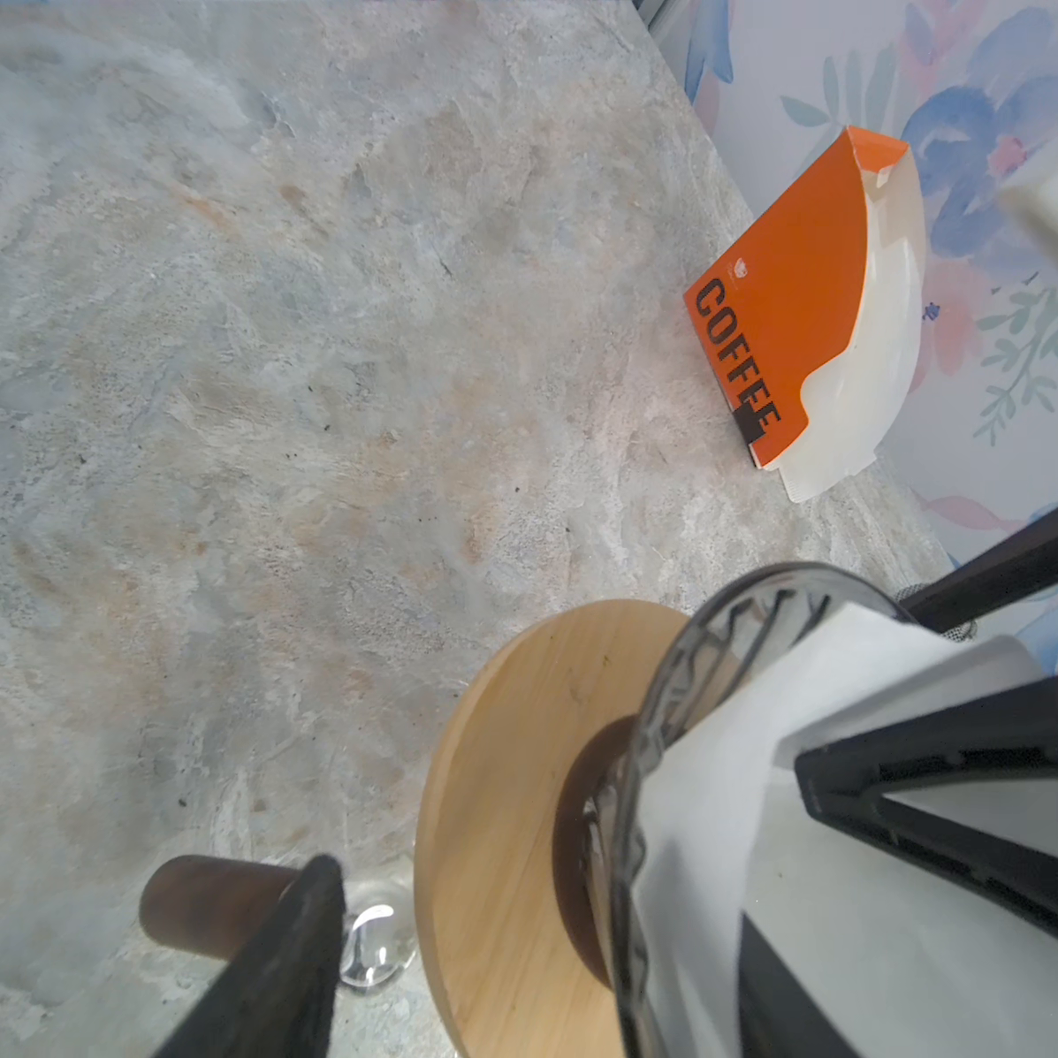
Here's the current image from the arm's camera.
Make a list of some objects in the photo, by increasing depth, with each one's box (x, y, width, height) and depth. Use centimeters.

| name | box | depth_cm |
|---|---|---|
| brown wooden handle | [140, 855, 160, 106] | 15.3 |
| orange coffee filter box | [685, 127, 242, 374] | 34.5 |

